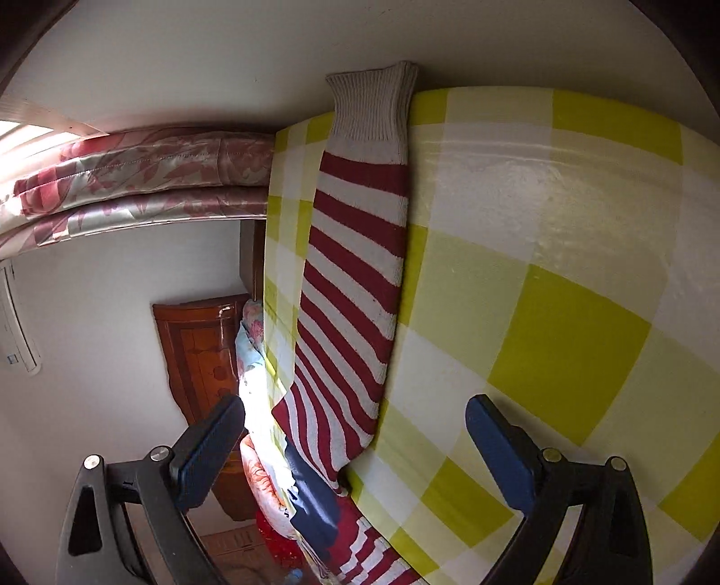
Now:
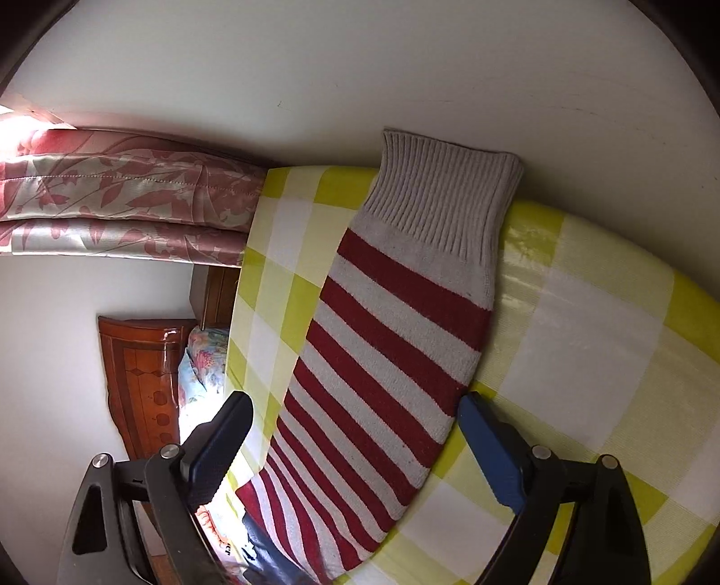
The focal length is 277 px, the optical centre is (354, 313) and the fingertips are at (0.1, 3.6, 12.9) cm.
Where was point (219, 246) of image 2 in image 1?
[246, 200]
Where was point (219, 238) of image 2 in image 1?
[245, 193]
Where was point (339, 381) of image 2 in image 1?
[331, 265]
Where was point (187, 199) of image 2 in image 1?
[213, 165]
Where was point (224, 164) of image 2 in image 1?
[240, 135]
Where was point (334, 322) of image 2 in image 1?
[323, 220]
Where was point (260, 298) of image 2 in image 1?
[280, 230]
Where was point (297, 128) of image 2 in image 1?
[280, 95]
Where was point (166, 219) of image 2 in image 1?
[198, 184]
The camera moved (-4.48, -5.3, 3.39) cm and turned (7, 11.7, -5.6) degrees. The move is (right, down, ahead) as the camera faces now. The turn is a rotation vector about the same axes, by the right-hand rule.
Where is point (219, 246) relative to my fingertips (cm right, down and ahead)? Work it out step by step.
In image 1: (246, 200)
Lens distortion: too large to triangulate
Depth ≈ 27.1 cm
Right of the camera ≈ -14.7 cm
Down from the camera ≈ -7.3 cm
From the fingertips = (right, down, depth) − fingertips = (-14.7, -7.3, 27.1) − (0.1, 3.6, 12.9) = (-14.8, -10.9, 14.2) cm
Between the fingers? no
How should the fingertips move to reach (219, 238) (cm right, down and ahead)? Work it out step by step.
In image 1: (245, 193)
Lens distortion: too large to triangulate
Depth ≈ 26.8 cm
Right of the camera ≈ -14.7 cm
Down from the camera ≈ -8.2 cm
From the fingertips = (right, down, depth) − fingertips = (-14.7, -8.2, 26.8) − (0.1, 3.6, 12.9) = (-14.8, -11.8, 13.9) cm
Between the fingers? no
